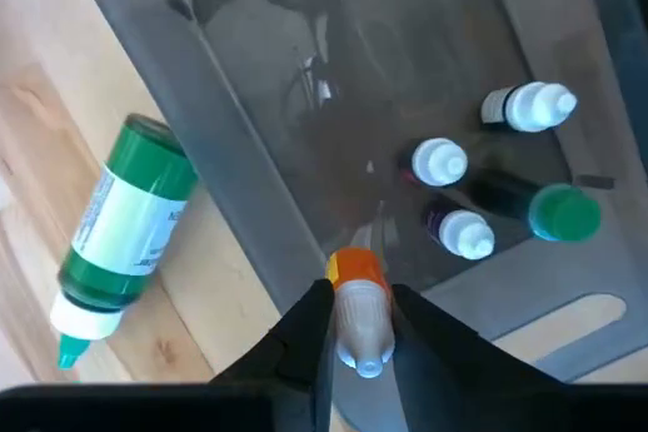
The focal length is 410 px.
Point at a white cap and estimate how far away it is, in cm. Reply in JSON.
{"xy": [438, 157], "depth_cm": 15.2}
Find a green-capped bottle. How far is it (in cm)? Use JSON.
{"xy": [146, 183], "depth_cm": 16.1}
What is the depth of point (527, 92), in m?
0.15
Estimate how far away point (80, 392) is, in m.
0.04
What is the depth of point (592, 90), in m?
0.19
